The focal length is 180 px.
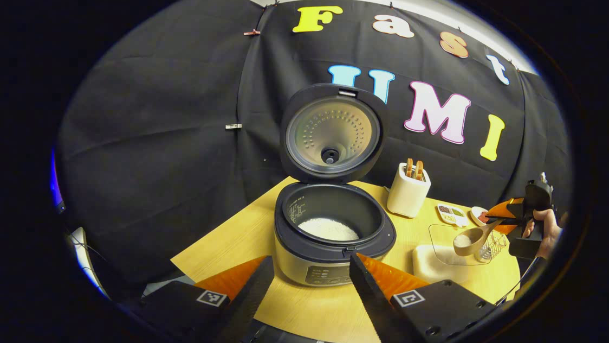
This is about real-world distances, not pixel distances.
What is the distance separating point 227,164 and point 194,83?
576 mm

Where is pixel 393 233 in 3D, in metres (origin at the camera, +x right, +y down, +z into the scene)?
(0.167, 0.132, 0.276)

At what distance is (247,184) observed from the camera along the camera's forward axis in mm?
1088

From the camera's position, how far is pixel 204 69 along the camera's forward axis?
23.95 inches

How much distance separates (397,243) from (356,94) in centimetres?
47.9

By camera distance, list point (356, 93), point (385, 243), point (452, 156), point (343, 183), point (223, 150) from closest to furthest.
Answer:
point (385, 243)
point (356, 93)
point (343, 183)
point (452, 156)
point (223, 150)

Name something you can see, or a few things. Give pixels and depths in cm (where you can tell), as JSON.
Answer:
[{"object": "rice cooker", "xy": [334, 240], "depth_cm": 25.0}, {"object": "wooden spoon", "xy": [472, 240]}, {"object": "clear rice container", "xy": [442, 254]}]

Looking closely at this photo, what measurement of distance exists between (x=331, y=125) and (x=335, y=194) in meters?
0.192

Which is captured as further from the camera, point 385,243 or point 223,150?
point 223,150

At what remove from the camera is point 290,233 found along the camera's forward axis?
272 millimetres

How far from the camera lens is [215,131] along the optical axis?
32.80 inches

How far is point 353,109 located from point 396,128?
1.868 ft

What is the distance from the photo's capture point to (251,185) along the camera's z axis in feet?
3.577

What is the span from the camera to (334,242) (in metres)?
0.247

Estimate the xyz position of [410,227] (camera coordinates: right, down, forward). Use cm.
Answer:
(37.9, 22.5, 50.3)

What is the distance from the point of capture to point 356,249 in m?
0.245

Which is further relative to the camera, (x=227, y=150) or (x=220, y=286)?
(x=227, y=150)

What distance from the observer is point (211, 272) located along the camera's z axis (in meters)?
0.293
